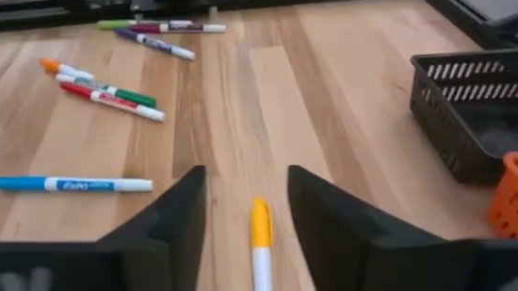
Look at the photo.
what sideways direction should the red marker at (96, 96) move in to be centred in the image horizontally?
right
Which way must the black bin at (464, 93) move to reach the yellow-capped marker at (261, 215), left or right?
left
Getting the yellow-capped marker at (261, 215) to the blue marker at (26, 183) means moving it which way on screen, right or left?
left
gripper goes 50 cm forward, fingertips past the red marker at (96, 96)?
yes
To get the black bin at (464, 93) to the blue marker at (26, 183), which way does it have to go in the frame: down or up?
down
